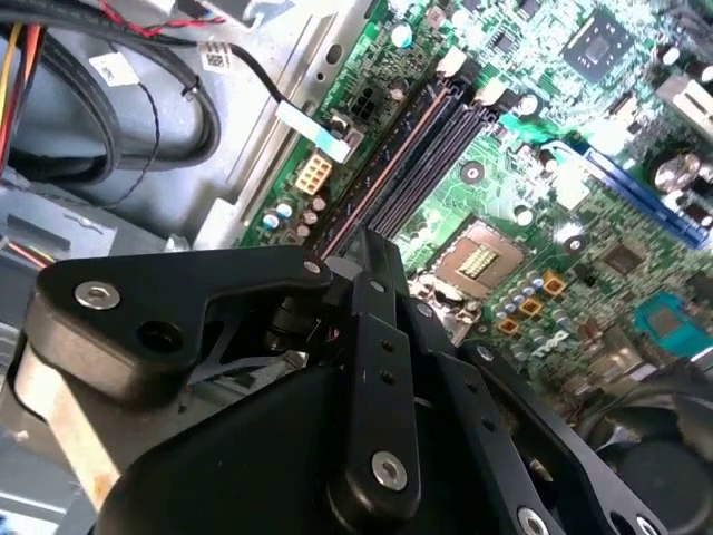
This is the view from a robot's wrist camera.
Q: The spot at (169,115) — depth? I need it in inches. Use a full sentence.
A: In camera coordinates, the spot at (169,115) has a depth of 8.7in.
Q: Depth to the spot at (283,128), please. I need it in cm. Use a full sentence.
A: In camera coordinates, the spot at (283,128) has a depth of 21.9cm.
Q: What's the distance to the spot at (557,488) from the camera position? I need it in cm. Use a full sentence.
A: Relative to the camera, the spot at (557,488) sits at a depth of 8.9cm.
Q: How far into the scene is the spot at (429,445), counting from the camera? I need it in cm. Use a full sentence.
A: In this image, the depth of the spot at (429,445) is roughly 7.9cm.
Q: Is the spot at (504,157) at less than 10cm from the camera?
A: no
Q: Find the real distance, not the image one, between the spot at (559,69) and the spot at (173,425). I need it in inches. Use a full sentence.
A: Taking depth into account, the spot at (559,69) and the spot at (173,425) are 8.0in apart.
